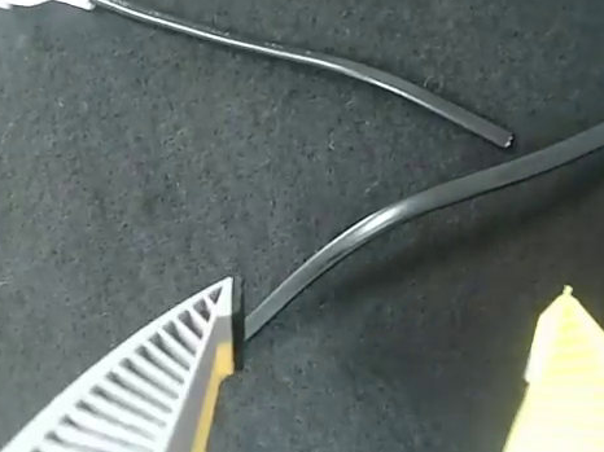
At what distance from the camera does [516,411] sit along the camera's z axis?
14.0 centimetres

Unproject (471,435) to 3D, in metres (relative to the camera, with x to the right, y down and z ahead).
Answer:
(0.039, 0.049, 0.142)

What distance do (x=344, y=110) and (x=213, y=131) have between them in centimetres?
3.8

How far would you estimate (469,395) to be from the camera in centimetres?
14.2

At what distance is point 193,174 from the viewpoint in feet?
0.54

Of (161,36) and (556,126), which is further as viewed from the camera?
(161,36)

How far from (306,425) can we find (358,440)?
0.044 ft

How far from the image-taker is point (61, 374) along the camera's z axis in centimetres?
17.1

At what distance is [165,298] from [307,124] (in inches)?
2.46

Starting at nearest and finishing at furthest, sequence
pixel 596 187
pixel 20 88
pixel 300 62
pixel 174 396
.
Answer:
pixel 174 396
pixel 596 187
pixel 300 62
pixel 20 88

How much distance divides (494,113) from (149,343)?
0.10 metres

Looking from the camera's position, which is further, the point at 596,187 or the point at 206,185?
the point at 206,185

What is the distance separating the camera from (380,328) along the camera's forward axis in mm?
149

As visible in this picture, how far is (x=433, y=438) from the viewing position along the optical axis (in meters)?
0.14

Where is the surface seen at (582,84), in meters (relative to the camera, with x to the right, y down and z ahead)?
(0.066, -0.033, 0.141)

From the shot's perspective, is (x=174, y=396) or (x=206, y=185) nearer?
(x=174, y=396)

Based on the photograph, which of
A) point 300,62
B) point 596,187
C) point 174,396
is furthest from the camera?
point 300,62

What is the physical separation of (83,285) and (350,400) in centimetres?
8.4

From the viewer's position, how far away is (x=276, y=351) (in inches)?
6.11

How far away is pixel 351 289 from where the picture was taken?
15.1 centimetres

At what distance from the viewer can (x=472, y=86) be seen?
0.485ft

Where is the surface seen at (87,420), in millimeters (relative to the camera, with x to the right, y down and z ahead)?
(-32, 29, 87)
